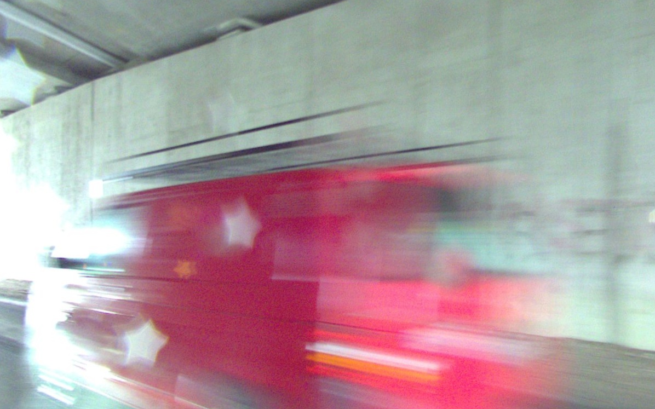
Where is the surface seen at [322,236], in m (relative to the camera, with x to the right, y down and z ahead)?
(-0.02, 0.15, 2.73)

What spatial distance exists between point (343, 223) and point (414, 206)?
409 millimetres

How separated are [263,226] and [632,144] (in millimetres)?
5079

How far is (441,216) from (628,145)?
5030 millimetres

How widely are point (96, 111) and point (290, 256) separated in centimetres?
1545

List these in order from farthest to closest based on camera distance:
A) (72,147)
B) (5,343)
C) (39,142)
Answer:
(39,142) > (72,147) > (5,343)

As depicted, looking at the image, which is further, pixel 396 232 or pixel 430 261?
pixel 396 232

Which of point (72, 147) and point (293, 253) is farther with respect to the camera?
point (72, 147)

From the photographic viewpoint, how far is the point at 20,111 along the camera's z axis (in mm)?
23102

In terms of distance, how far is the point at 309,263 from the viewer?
2.79 meters

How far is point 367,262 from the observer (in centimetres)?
250

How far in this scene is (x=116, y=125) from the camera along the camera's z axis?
615 inches

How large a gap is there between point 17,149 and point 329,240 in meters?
21.9

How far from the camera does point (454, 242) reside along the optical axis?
7.34ft

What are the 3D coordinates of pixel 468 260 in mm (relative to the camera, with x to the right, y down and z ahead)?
(563, 216, 2125)

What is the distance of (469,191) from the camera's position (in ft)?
7.39

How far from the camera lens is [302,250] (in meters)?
2.86

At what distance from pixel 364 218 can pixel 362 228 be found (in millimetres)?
44

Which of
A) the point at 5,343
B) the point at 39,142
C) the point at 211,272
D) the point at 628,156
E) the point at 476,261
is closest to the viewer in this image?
the point at 476,261

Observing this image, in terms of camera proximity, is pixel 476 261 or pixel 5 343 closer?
pixel 476 261

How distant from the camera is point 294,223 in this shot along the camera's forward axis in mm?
2936

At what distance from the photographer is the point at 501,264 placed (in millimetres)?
2009

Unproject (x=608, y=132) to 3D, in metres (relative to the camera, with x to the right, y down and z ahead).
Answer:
(3.38, -0.84, 6.41)
